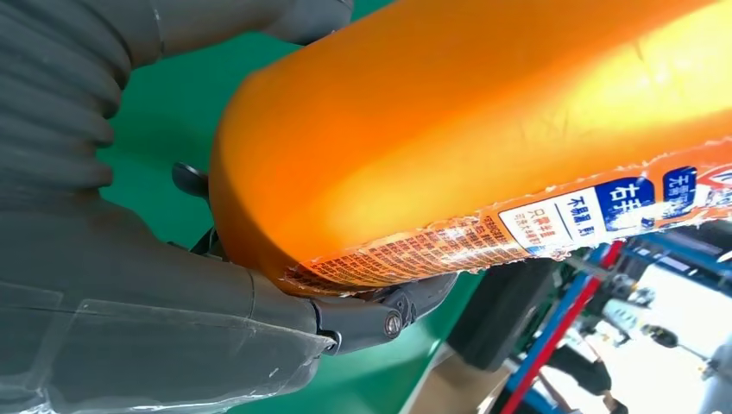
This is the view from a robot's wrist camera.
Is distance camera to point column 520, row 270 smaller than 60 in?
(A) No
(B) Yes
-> B
